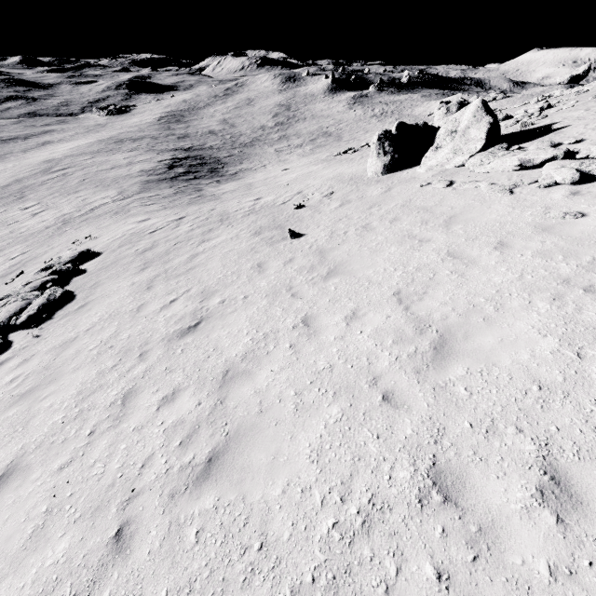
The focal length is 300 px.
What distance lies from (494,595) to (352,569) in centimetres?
130

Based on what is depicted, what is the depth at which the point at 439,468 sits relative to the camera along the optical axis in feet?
12.2

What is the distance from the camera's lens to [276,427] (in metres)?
4.84

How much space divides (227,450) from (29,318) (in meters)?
10.6

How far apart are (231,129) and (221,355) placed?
75.6m

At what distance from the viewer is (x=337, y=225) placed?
39.8 feet

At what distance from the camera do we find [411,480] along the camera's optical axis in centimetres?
371

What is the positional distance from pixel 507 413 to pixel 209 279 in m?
9.04

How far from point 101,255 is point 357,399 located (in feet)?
53.1

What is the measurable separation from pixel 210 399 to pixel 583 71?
7541 cm

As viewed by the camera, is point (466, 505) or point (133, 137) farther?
point (133, 137)

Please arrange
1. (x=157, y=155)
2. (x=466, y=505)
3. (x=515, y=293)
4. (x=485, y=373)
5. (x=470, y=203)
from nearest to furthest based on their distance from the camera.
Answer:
(x=466, y=505), (x=485, y=373), (x=515, y=293), (x=470, y=203), (x=157, y=155)

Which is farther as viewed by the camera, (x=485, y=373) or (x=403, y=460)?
(x=485, y=373)

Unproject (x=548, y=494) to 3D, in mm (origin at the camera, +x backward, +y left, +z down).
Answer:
(-3188, -2684, 2107)

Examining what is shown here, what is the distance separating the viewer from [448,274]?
7.09m

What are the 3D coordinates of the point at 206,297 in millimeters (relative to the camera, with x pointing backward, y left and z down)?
(-9367, 2883, -15)

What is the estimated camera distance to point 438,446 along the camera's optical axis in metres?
3.94

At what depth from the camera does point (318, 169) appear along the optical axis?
28484 mm

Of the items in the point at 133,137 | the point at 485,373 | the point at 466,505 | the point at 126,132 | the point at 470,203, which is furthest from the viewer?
the point at 126,132

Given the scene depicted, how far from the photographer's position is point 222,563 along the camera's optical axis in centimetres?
348

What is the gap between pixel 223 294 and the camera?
925cm

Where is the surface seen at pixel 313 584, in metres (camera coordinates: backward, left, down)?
(-3.13, -0.16, 3.01)

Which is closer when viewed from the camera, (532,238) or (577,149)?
(532,238)
